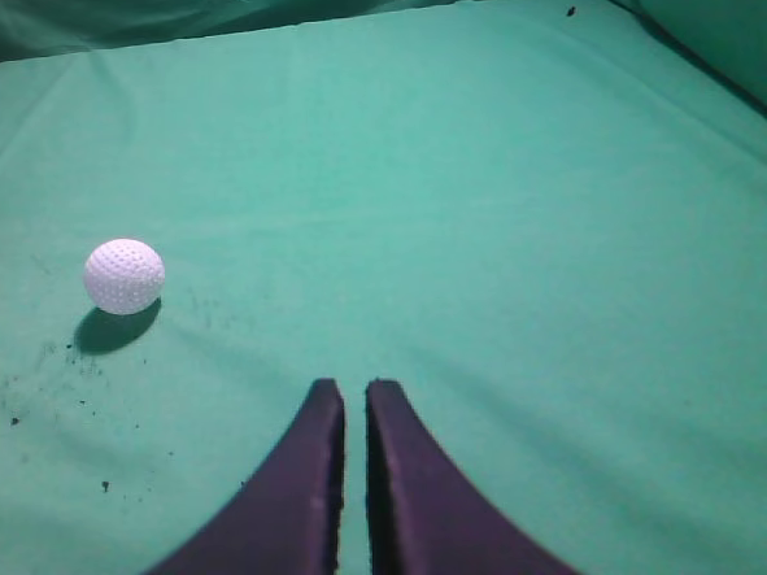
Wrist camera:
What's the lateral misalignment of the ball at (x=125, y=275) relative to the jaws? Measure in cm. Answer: Left: 10.9 centimetres
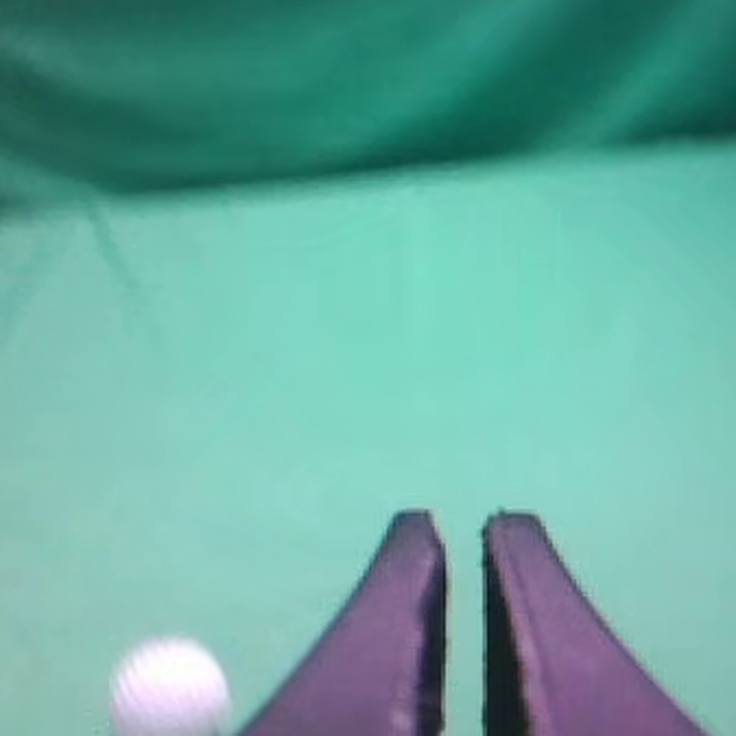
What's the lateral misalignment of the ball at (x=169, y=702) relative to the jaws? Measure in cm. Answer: Left: 9.1 centimetres
